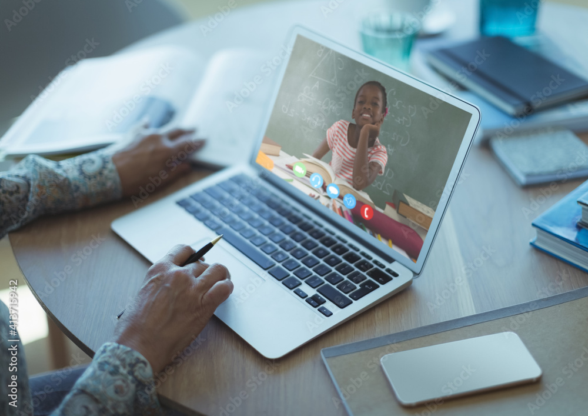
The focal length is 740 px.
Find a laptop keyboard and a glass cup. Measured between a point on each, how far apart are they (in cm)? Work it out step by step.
Laptop keyboard: at (288, 243), depth ≈ 84.9 cm
Glass cup: at (390, 36), depth ≈ 109.3 cm
Offset in the image plane ≈ 32.8 cm
Depth offset = 109.3 - 84.9 = 24.4 cm
Straight-line distance = sqrt(offset in the image plane^2 + depth offset^2) = sqrt(32.8^2 + 24.4^2) = 40.9 cm
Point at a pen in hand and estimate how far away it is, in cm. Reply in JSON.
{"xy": [191, 259], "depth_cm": 80.1}
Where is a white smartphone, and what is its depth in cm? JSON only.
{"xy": [459, 368], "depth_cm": 69.4}
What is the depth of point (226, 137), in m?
1.04
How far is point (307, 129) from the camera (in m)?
0.87
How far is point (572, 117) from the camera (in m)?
0.99
